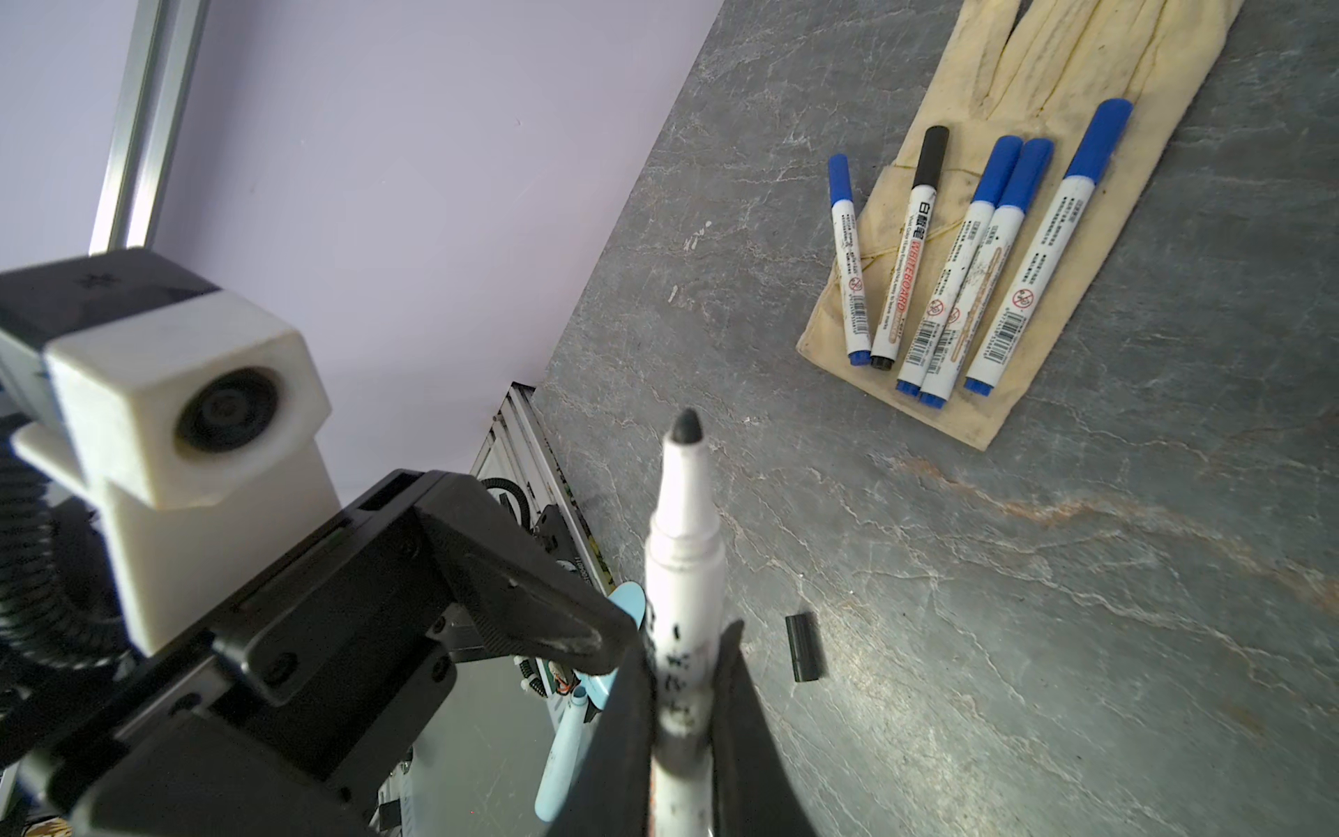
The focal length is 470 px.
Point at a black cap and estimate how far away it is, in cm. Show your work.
Position in the image: (936, 134)
Endpoints: (925, 184), (939, 125)
Span in pixels = sqrt((939 - 925)^2 + (184 - 125)^2) = 61 px
Physical span: about 3.4 cm
Depth = focal length * physical span / span in pixels = 470 * 3.4 / 61 = 26.2 cm
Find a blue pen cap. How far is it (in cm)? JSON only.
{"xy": [1104, 132], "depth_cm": 21.7}
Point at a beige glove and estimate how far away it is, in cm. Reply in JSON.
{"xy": [1025, 82], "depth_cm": 25.6}
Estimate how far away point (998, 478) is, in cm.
23.7
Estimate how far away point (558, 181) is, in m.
0.561
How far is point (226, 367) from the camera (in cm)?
9.0
